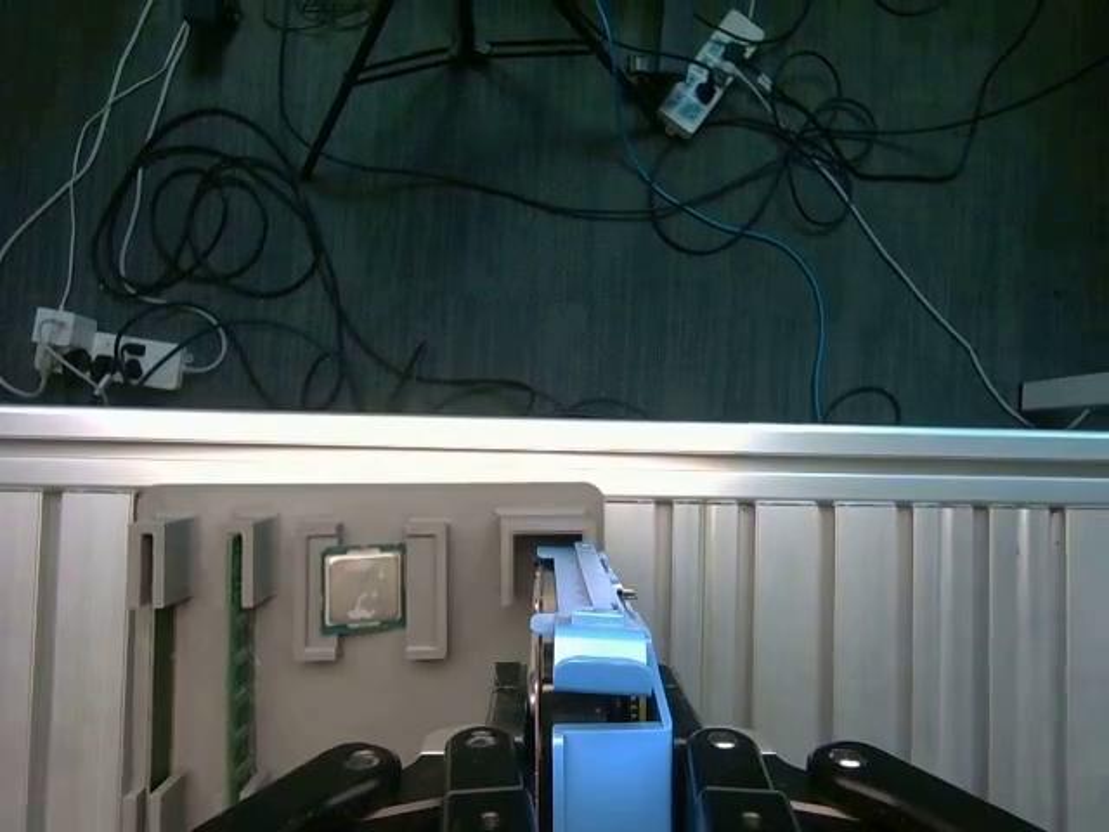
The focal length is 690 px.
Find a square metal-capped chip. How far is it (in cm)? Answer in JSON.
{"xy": [366, 591], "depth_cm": 29.9}
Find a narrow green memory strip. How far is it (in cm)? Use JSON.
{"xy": [239, 643], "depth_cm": 28.5}
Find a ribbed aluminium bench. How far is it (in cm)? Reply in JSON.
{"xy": [867, 659], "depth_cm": 32.9}
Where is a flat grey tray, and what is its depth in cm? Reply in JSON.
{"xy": [373, 522], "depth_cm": 30.7}
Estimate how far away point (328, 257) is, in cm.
114.0
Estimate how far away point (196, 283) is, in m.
1.129
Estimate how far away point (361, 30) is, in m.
1.161
